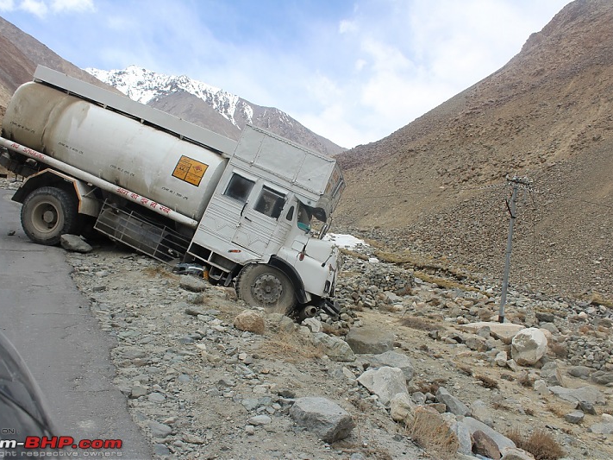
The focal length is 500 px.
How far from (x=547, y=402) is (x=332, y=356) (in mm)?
5087

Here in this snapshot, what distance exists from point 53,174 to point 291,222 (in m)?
5.61

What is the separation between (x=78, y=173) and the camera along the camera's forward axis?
1117 centimetres

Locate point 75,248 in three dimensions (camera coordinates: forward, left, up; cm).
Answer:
(1097, 512, -42)

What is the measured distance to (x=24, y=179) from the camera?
12177 mm

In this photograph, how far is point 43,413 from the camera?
1407 mm

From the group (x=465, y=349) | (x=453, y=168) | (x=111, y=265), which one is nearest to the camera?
(x=111, y=265)

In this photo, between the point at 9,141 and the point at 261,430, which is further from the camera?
the point at 9,141

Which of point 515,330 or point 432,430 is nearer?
point 432,430

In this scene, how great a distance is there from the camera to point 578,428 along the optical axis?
8.55m

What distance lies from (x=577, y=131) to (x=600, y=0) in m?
40.5

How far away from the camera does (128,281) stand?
901 centimetres

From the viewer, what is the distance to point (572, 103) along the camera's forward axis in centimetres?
5082

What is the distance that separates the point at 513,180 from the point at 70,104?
1567 cm

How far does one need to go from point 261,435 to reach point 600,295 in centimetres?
2432

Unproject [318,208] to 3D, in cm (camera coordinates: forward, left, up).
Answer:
(1062, -26, 46)

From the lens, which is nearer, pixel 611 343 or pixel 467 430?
pixel 467 430

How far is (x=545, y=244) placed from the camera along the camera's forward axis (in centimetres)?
3096

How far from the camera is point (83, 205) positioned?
11.0m

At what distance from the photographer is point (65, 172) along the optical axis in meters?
11.3

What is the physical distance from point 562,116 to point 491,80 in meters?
25.8

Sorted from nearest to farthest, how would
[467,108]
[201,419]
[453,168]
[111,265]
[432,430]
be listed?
1. [201,419]
2. [432,430]
3. [111,265]
4. [453,168]
5. [467,108]

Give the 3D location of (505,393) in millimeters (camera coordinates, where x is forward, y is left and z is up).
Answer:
(9706, -3893, -3203)
